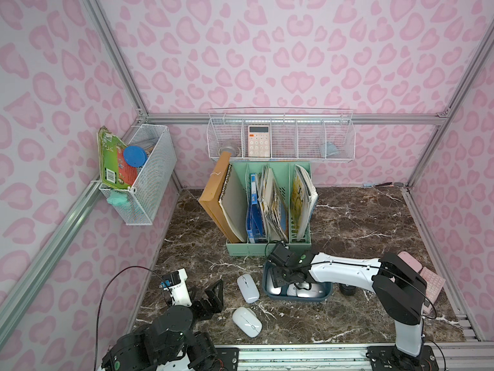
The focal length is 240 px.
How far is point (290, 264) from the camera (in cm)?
69.1
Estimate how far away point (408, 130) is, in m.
1.039
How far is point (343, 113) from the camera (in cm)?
96.5
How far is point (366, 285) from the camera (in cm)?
51.6
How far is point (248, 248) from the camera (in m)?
0.936
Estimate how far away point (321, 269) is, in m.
0.597
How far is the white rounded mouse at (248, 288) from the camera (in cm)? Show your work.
Edges: (240, 273), (255, 303)
Real size ≈ 12.1 cm
Apparent size = √((255 - 240)² + (303 - 273)²) = 34 px
Depth = focal length × real size / apparent size = 240 × 12.1 / 34 = 85.4 cm
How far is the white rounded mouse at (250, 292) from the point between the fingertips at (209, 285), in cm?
22.7
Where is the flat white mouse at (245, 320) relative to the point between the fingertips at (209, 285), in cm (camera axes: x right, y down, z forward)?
8.8, 14.9, 10.8
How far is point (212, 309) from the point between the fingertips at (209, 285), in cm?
9.5
